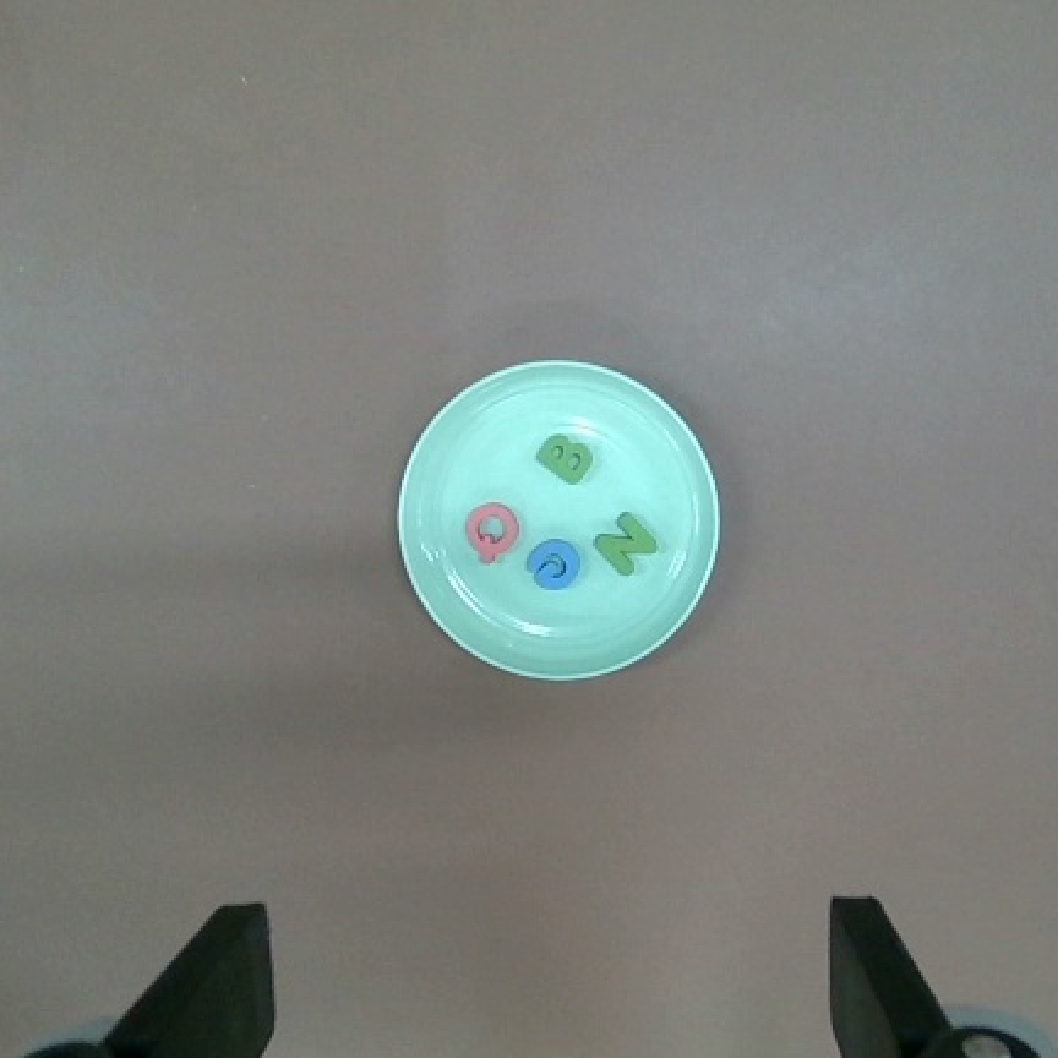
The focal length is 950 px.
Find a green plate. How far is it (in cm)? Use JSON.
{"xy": [562, 520], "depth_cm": 60.7}
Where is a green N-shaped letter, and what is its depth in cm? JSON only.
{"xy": [637, 542], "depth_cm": 60.6}
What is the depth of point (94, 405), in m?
0.605
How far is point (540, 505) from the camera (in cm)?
60.6
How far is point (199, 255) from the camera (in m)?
0.587
